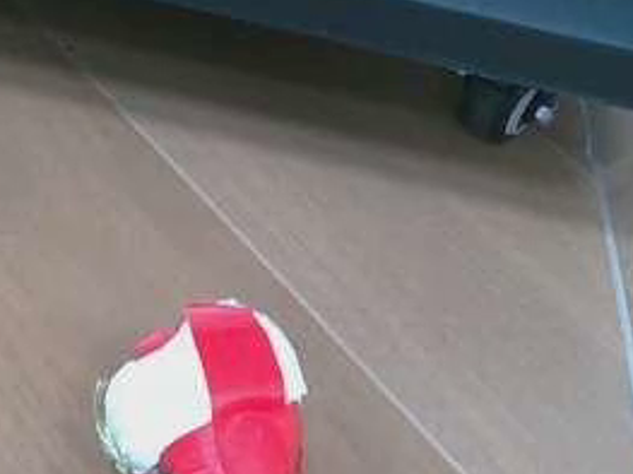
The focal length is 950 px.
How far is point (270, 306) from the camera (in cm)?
30.1
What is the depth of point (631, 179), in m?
0.363
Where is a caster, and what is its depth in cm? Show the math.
Pixel: (494, 109)
Endpoints: (461, 105), (553, 123)
Size in the image = sqrt((553 - 461)^2 + (123 - 105)^2) = 94 px
Physical size ≈ 3.5 cm
Depth = focal length * physical size / size in the image = 950 * 3.5 / 94 = 35.4 cm
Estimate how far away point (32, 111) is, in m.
0.348
